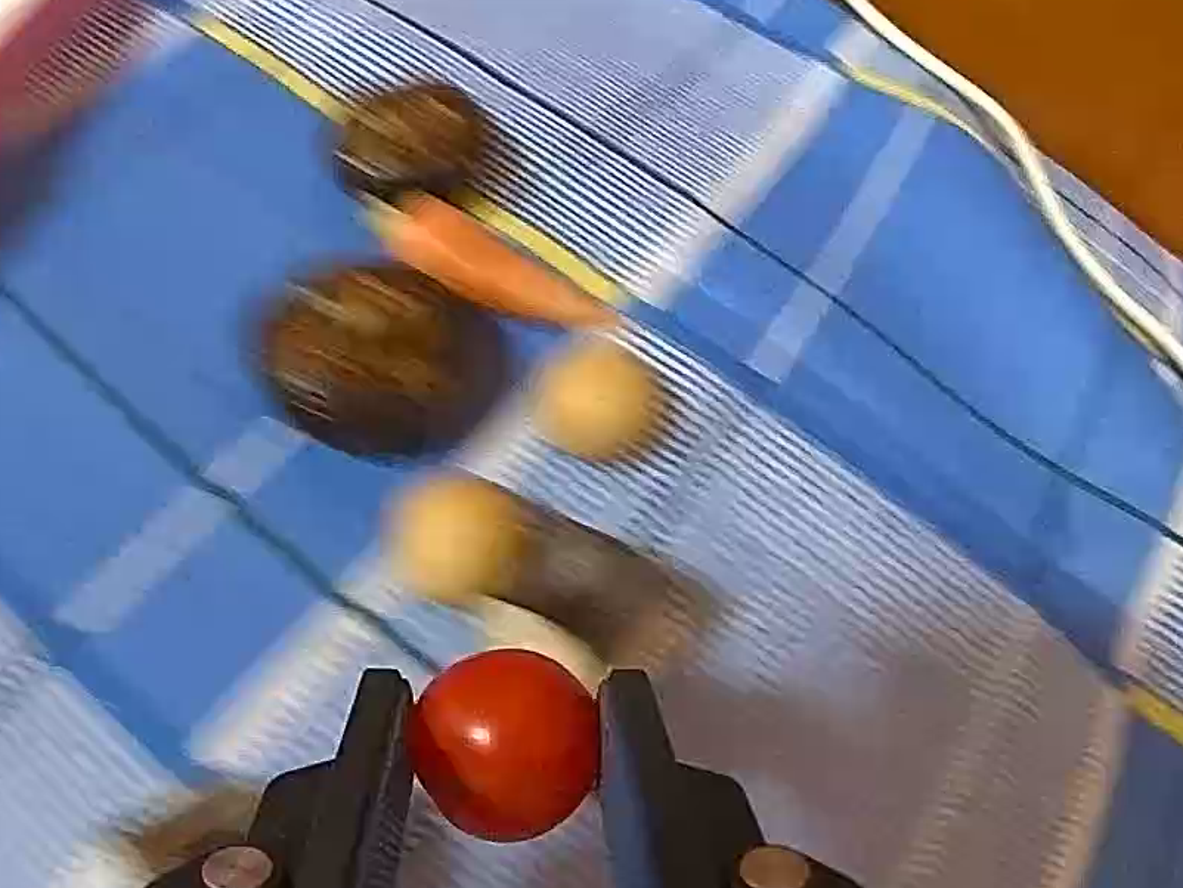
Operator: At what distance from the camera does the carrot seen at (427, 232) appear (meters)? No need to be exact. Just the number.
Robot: 0.21
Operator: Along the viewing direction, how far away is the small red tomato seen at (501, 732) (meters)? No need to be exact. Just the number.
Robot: 0.11
